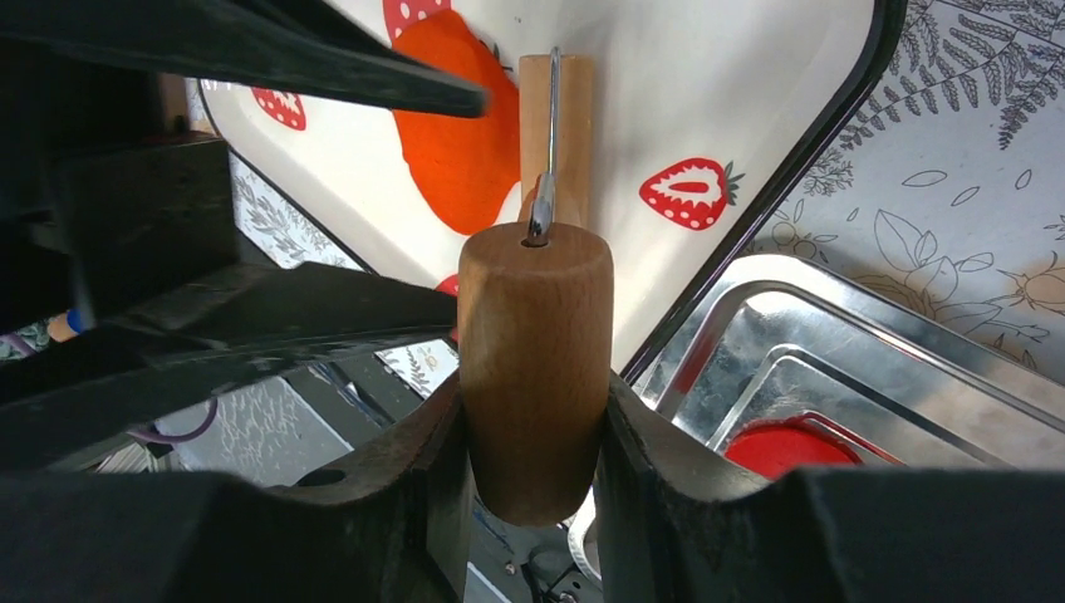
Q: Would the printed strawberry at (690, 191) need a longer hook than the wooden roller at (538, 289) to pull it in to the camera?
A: Yes
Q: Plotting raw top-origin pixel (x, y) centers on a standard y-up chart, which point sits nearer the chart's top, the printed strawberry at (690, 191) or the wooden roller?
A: The wooden roller
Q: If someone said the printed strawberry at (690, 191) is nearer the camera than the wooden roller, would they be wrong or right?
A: Wrong
